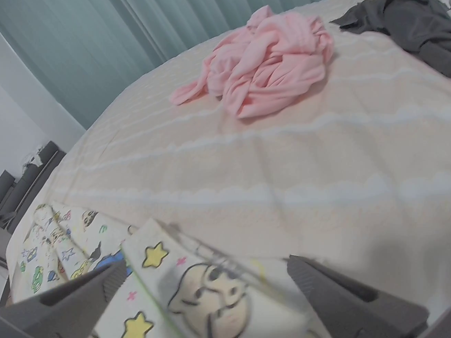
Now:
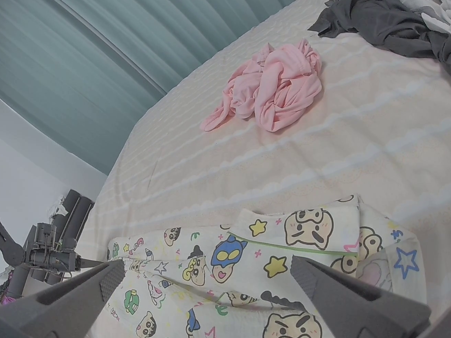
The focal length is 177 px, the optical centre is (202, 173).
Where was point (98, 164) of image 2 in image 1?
[81, 118]
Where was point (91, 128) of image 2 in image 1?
[82, 81]
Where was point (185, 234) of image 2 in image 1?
[96, 224]
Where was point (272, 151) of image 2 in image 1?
[229, 144]
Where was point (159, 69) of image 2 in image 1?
[165, 34]
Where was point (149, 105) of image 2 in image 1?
[145, 70]
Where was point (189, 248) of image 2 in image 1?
[95, 242]
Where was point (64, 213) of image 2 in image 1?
[39, 163]
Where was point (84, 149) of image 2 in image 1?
[73, 102]
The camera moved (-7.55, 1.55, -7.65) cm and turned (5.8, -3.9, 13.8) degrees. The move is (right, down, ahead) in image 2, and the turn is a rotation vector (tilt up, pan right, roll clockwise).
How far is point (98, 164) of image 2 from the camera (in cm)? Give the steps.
Match in image 1: (81, 118)
Lens distortion: too large to triangulate
Depth ≈ 225.4 cm
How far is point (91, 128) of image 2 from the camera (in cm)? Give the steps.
Match in image 1: (82, 81)
Lens distortion: too large to triangulate
Depth ≈ 181.3 cm
